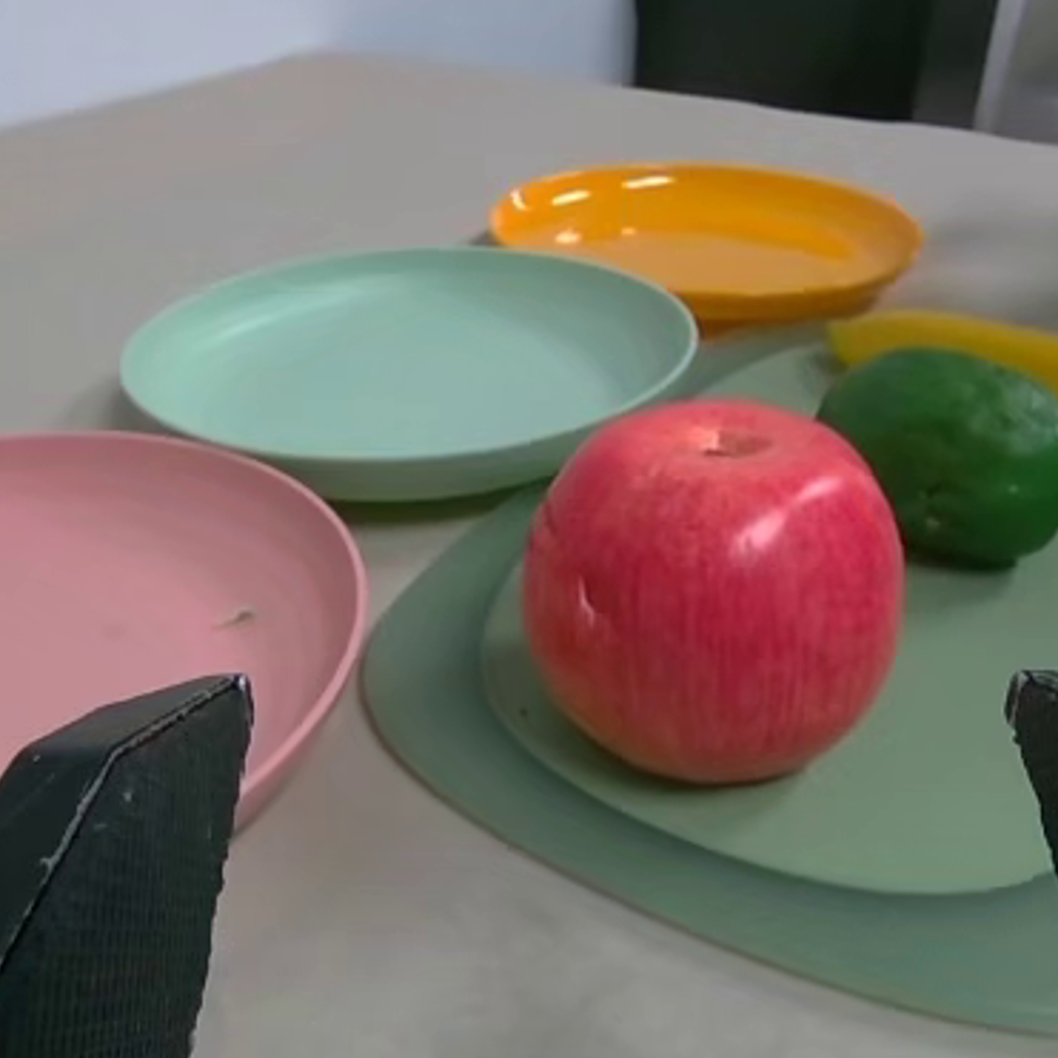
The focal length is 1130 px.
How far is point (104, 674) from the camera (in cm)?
26.4
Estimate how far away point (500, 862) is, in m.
0.22
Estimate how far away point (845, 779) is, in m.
0.23
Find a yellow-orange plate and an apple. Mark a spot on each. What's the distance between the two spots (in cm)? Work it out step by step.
Yellow-orange plate: at (748, 240), depth ≈ 54.6 cm
Apple: at (717, 554), depth ≈ 20.0 cm
Offset in the image plane ≈ 18.8 cm
Depth offset = 54.6 − 20.0 = 34.6 cm
Distance = √(offset in the image plane² + depth offset²) = √(18.8² + 34.6²) = 39.4 cm
